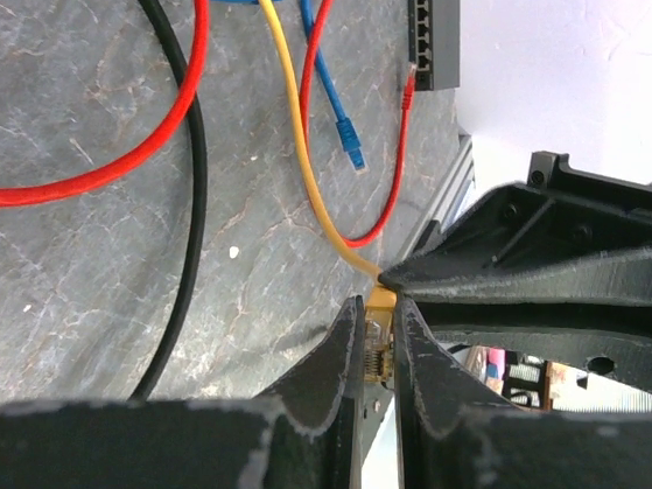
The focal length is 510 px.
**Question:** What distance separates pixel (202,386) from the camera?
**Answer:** Looks like 10.9 inches.

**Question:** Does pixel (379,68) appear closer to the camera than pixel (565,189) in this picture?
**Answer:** no

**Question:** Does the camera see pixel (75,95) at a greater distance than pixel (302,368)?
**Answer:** yes

